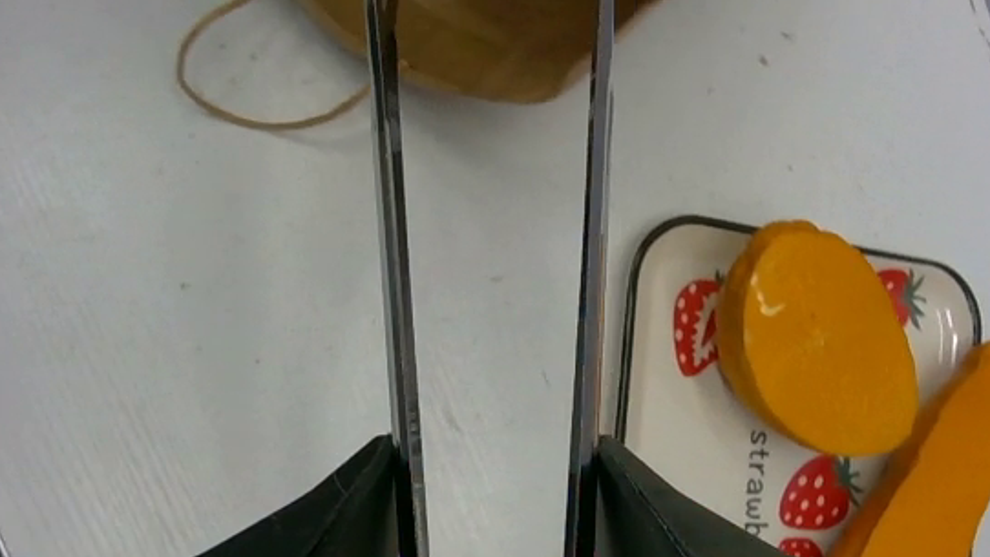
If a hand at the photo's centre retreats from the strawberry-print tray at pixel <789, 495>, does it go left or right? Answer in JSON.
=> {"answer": "left"}
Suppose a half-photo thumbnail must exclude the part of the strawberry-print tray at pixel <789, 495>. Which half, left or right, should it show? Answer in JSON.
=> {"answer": "left"}
